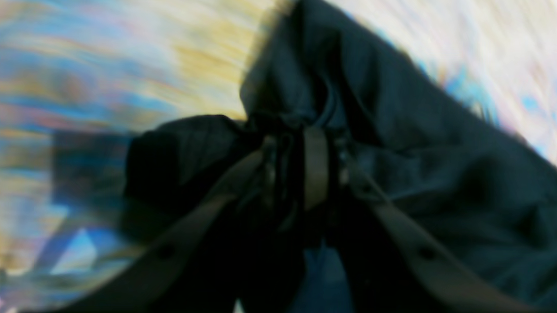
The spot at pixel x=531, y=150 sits 175 millimeters from the camera.
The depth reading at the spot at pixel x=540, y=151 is 187 millimeters.
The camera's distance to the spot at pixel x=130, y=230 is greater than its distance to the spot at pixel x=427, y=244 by 70 millimeters.
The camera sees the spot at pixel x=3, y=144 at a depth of 131 millimeters.
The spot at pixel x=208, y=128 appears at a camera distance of 129 millimeters.
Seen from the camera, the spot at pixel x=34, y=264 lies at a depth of 132 millimeters.
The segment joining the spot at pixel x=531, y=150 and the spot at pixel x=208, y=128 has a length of 208 millimeters.
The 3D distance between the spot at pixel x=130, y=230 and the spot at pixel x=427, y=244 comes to 126 millimeters.
